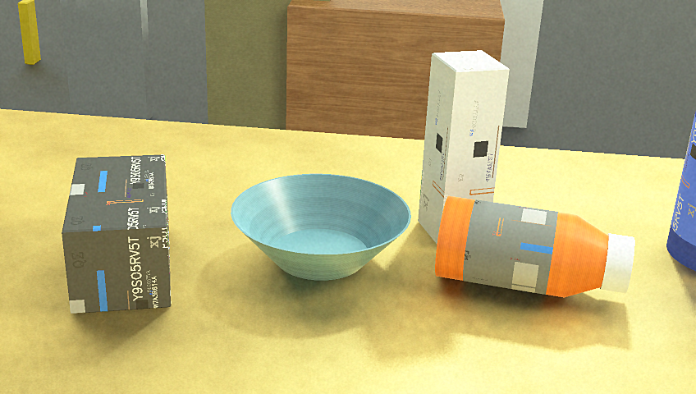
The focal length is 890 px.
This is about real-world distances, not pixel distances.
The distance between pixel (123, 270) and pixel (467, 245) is 6.9 in.
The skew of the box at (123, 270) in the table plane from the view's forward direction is 12°.
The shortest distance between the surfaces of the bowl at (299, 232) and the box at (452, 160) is 0.8 in.
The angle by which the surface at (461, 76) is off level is 90°.
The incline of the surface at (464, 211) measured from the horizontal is 20°.
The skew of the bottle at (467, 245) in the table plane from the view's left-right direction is 15°.
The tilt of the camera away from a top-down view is 64°.
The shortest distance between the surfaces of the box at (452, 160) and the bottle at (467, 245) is 0.2 in.
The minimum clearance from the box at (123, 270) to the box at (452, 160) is 6.0 in.
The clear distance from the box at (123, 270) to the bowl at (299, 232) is 1.3 in.
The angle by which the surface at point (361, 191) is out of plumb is 39°.
